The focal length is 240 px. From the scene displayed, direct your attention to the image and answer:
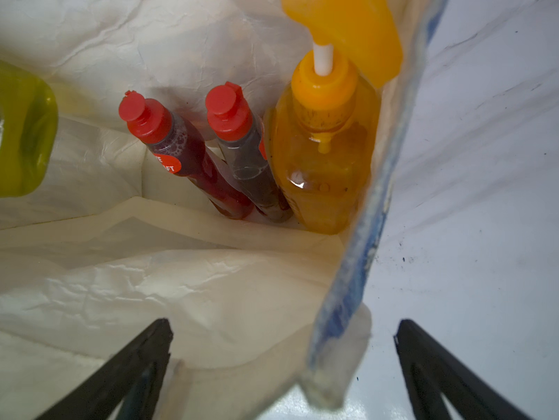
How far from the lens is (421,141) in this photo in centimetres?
32.6

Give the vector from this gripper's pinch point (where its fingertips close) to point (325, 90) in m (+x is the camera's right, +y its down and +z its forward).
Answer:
(0.021, -0.102, 0.017)

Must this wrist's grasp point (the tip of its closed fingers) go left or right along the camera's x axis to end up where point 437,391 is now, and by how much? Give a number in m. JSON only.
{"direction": "right", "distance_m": 0.051}

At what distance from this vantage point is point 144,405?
8.3 centimetres

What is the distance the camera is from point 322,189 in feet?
0.531

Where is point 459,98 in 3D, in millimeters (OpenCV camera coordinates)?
(260, -149, 328)

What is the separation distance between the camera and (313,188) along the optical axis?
16.2 centimetres

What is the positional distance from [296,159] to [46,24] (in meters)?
0.180

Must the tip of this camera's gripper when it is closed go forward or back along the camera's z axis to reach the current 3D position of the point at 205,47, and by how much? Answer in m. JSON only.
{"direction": "forward", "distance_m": 0.079}

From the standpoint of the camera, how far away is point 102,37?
0.529 ft

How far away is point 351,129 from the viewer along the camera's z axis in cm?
13.9

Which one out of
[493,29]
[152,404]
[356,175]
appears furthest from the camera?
[493,29]

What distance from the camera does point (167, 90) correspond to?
0.662 feet

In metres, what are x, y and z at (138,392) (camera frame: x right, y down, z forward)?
(-0.049, 0.058, 0.084)

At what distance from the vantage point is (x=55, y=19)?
0.146m

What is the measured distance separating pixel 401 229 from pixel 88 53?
356 mm

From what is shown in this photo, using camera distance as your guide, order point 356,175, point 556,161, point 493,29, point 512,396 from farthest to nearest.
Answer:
point 493,29
point 556,161
point 512,396
point 356,175

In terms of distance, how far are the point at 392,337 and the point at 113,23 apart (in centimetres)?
38.0

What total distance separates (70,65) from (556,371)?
529 millimetres

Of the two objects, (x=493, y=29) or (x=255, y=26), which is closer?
(x=255, y=26)

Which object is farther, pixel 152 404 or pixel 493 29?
pixel 493 29

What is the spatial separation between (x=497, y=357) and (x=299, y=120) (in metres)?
0.330

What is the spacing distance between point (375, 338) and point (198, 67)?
326mm

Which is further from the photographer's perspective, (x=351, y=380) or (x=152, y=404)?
(x=351, y=380)

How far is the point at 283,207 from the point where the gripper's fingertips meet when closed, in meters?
0.183

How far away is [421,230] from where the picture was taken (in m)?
0.303

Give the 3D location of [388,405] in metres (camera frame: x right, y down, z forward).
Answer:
(0.124, 0.205, 0.271)
